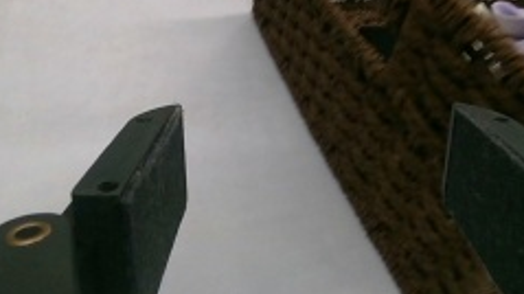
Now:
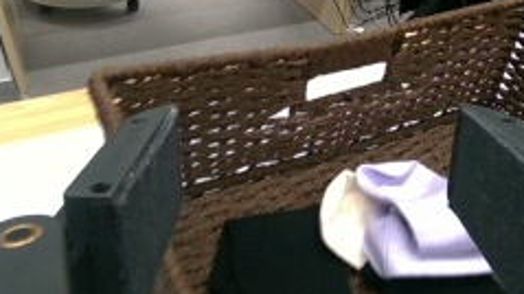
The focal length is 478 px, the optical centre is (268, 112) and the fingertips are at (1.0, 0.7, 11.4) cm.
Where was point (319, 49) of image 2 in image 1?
out of view
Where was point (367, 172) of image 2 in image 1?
[502, 7]
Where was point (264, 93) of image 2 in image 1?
out of view
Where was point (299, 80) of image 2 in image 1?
out of view
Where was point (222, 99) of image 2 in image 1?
out of view
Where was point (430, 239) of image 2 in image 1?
out of view
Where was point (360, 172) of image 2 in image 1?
[495, 6]
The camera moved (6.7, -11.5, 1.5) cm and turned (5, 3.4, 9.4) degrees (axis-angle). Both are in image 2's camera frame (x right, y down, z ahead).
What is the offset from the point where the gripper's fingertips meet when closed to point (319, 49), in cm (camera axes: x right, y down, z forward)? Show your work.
Match in image 1: out of view, so can't triangulate
Estimated depth ≈ 34.9 cm
Right of the camera = (x - centre x) × depth / focal length = (319 - 268) × 34.9 / 478 = 3.7 cm
Down from the camera = (y - centre y) × depth / focal length = (49 - 112) × 34.9 / 478 = -4.6 cm
From the fingertips = (right, down, depth) - fingertips = (3.7, -4.6, 34.9) - (1.0, 0.7, 11.4) = (2.7, -5.3, 23.5) cm
Between the fingers? no
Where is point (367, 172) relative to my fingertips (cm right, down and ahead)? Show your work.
Match in image 1: (502, 7)
Lens distortion: small
Without the rotation = (502, 7) rotated by (-5, -3.4, -9.4) degrees = (448, 19)
Parallax in y = 19 - 172 = -153 px
Pixels from centre = 19 - 112 = -93 px
Depth = (focal length × move down - pixels from centre × move ahead) / parallax = (478 × (-11.5) - (-93) × 1.5) / (-153) = (-5497 - (-139.5)) / (-153) = -5357.5 / (-153) = 35.0 cm
Right of the camera = (x - centre x) × depth / focal length = (367 - 268) × 35.0 / 478 = 7.2 cm
Down from the camera = (y - centre y) × depth / focal length = (172 - 112) × 35.0 / 478 = 4.4 cm
From the fingertips = (right, down, depth) - fingertips = (7.2, 4.4, 35.0) - (1.0, 0.7, 11.4) = (6.2, 3.7, 23.6) cm
Between the fingers? no
